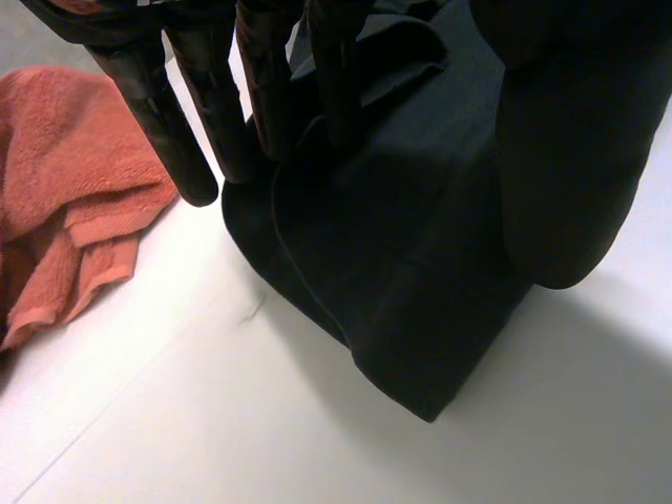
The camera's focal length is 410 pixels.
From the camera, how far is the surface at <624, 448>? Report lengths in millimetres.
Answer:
119 millimetres
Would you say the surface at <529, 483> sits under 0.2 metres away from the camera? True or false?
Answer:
true
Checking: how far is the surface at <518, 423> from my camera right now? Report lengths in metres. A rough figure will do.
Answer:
0.13 metres
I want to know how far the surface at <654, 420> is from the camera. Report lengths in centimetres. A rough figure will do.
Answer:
12 centimetres
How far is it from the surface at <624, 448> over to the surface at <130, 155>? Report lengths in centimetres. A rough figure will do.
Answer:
31 centimetres
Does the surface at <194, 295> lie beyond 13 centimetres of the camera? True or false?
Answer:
true
